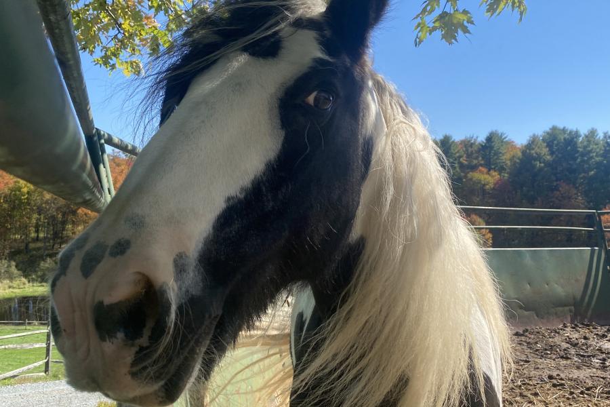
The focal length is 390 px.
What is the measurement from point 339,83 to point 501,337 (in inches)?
71.9

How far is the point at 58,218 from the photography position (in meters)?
6.84

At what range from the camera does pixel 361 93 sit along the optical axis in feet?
4.77

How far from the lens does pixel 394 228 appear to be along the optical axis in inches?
58.8

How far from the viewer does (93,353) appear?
85cm

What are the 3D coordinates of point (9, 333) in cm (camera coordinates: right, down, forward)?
(-1040, 456, 1380)

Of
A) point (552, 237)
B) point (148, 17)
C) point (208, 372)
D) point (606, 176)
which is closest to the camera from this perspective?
point (208, 372)

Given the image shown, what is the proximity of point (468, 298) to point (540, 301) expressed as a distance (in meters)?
6.34

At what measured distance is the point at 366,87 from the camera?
150 cm

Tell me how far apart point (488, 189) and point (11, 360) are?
42086 mm

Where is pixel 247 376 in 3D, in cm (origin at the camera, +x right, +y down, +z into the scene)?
(-32, 96, 218)

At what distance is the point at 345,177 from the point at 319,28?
0.54 m

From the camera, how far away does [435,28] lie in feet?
10.2

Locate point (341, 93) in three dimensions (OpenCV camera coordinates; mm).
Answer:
(124, -374, 1341)

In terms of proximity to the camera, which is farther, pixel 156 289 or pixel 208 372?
pixel 208 372

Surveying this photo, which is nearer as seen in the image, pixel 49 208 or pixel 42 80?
pixel 42 80

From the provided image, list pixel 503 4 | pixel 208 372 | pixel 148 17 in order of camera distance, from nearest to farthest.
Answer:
pixel 208 372 < pixel 503 4 < pixel 148 17

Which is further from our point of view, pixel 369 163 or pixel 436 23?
pixel 436 23

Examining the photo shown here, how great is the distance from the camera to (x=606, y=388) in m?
4.11

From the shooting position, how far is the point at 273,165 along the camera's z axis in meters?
1.15

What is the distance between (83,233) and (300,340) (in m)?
1.29

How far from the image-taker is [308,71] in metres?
1.26

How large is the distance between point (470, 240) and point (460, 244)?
0.42 metres
